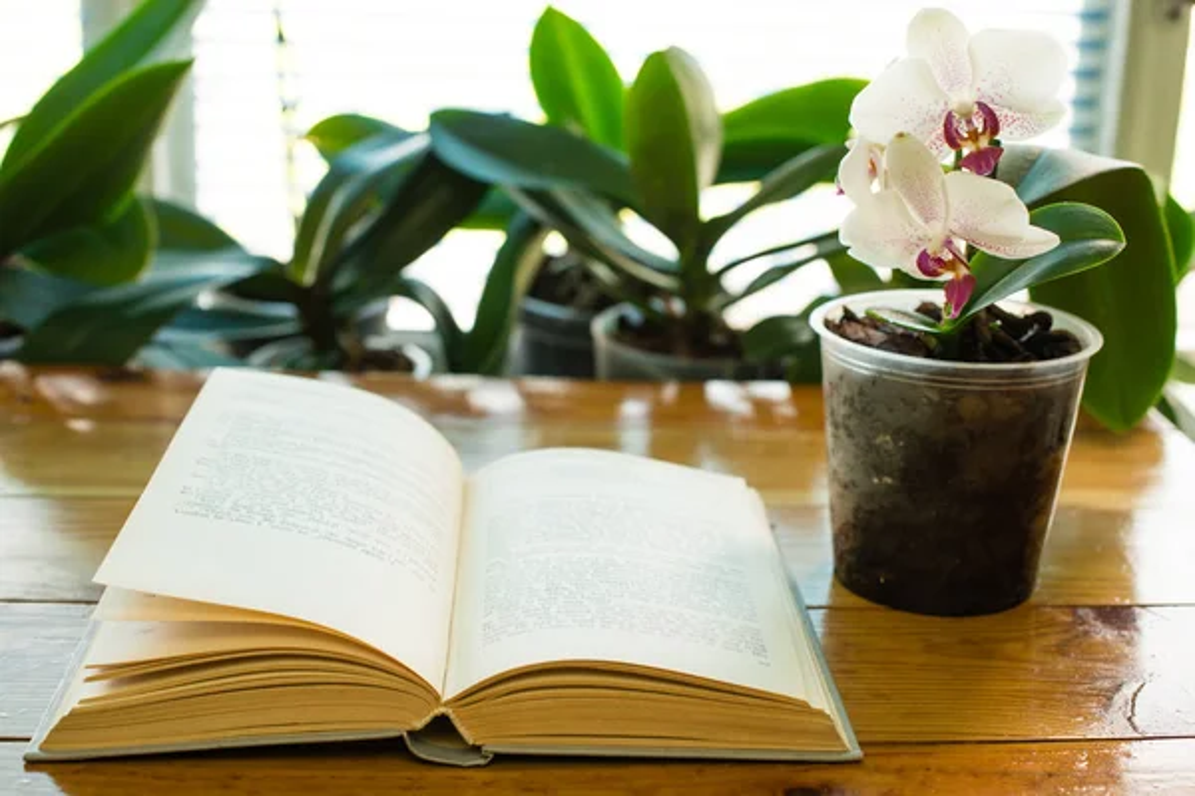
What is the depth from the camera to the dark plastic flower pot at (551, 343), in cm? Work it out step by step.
Edge pixels: (510, 343), (593, 343)
True size across the view: about 9.8 cm
Size in the image = 593 - 510 = 83 px
Focal length: about 1280 px
Depth = focal length * true size / size in the image = 1280 * 9.8 / 83 = 151.1 cm
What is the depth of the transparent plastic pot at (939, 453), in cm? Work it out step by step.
Edge pixels: (934, 290), (937, 616)
True size across the view: about 18.9 cm
Size in the image = sqrt((937 - 934)^2 + (616 - 290)^2) = 326 px
Depth = focal length * true size / size in the image = 1280 * 18.9 / 326 = 74.2 cm
